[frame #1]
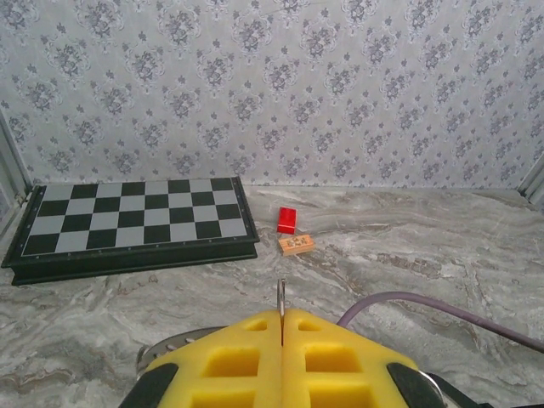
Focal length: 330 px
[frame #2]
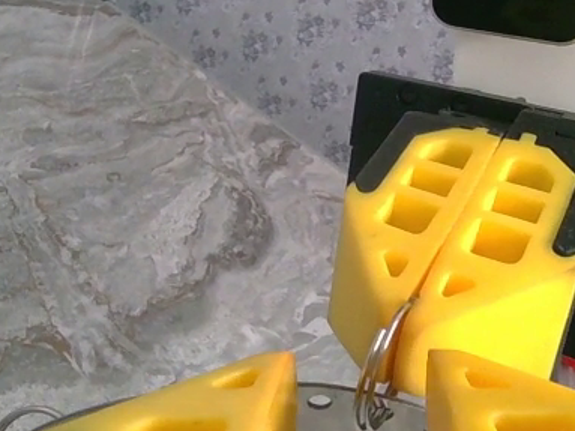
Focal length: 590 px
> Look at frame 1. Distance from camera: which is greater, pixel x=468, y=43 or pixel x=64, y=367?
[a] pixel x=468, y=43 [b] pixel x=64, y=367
[a]
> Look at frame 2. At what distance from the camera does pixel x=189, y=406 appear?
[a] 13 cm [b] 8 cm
[b]
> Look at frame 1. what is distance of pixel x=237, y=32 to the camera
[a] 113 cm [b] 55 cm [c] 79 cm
[b]
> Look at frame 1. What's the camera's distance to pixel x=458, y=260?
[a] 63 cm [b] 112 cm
[a]
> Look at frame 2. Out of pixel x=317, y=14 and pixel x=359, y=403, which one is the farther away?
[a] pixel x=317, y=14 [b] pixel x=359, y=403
[a]
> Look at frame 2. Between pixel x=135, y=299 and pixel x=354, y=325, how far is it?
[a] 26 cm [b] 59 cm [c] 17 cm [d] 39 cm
[d]
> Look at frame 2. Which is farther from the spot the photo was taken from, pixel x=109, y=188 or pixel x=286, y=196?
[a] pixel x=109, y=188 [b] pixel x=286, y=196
[b]
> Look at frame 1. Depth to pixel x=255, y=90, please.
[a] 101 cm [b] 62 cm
[b]
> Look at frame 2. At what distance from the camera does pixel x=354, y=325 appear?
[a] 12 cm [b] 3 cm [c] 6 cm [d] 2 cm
[a]
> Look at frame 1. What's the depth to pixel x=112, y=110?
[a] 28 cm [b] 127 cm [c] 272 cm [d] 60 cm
[d]
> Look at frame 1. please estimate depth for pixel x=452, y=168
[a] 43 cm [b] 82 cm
[b]
